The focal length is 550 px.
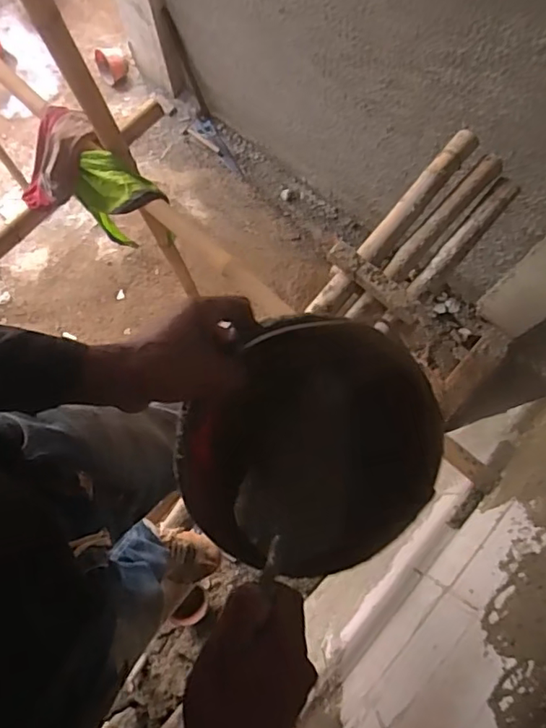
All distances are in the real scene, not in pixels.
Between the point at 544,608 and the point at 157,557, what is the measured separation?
642mm

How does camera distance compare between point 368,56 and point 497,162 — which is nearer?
point 497,162

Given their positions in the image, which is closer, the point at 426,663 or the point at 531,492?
the point at 426,663

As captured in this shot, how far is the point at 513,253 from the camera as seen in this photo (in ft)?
8.613

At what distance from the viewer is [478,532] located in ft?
3.938

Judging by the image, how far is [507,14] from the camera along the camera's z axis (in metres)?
1.736

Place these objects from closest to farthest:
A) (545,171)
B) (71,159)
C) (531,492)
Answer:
(531,492)
(71,159)
(545,171)

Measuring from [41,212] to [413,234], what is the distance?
1007 mm

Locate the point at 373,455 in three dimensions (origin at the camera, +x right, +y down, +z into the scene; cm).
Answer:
(8.8, 8.0, 48.2)

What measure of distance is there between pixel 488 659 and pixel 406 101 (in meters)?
2.139

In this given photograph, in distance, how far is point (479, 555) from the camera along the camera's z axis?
110.2 cm

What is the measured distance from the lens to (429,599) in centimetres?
116.6

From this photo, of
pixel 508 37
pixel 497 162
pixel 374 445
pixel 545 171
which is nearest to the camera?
pixel 374 445

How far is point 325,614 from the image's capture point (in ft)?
6.432

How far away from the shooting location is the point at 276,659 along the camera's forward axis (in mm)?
389

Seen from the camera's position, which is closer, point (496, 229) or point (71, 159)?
point (71, 159)

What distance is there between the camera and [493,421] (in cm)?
169.2

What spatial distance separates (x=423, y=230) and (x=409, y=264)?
92mm

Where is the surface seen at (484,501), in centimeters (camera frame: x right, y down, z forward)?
(48.7, 31.7, 127.5)

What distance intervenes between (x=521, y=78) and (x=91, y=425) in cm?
195.0

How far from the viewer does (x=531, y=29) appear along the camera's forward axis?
5.642 feet

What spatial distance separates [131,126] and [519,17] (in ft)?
4.081

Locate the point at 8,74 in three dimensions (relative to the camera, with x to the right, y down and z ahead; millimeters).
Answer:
(-789, -862, 1647)
